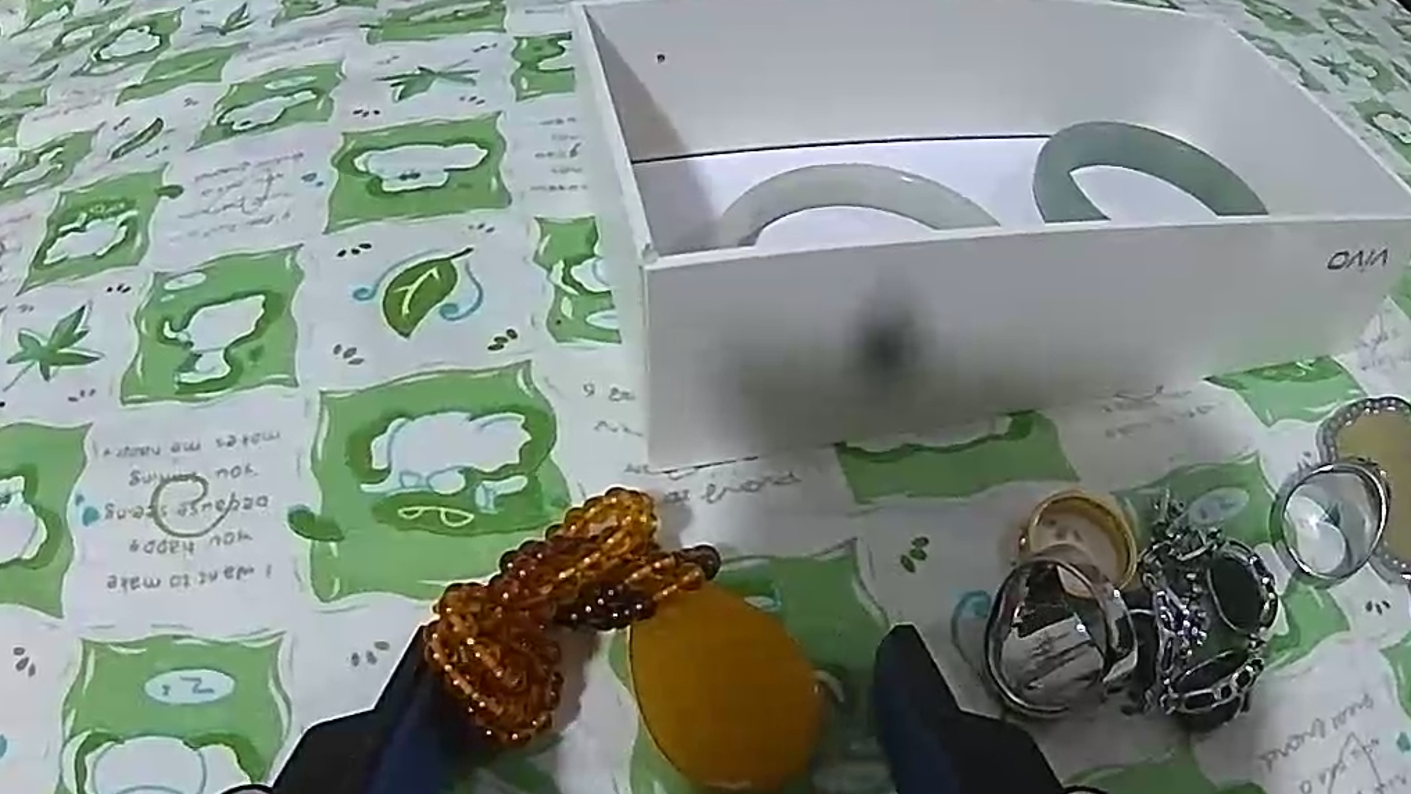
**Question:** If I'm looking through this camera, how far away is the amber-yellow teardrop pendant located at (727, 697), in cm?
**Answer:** 11.1 cm

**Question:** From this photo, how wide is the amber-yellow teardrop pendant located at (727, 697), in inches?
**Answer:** 1.0 in

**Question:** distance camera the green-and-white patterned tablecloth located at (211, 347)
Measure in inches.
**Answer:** 6.3 in

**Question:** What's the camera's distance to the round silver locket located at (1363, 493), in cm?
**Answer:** 13.4 cm

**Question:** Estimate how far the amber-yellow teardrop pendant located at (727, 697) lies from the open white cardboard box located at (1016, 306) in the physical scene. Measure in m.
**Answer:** 0.077 m

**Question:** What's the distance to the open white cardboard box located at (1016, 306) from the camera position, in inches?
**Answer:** 5.1 in

